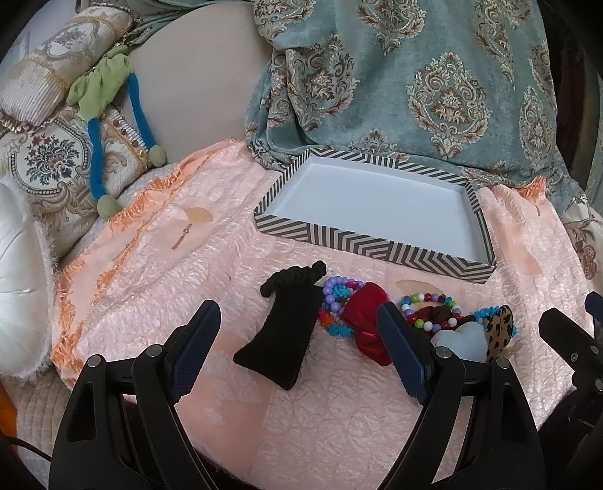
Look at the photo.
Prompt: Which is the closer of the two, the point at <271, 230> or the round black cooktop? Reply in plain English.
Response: I can't tell, because I don't see any round black cooktop.

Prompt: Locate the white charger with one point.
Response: I can't see the white charger here.

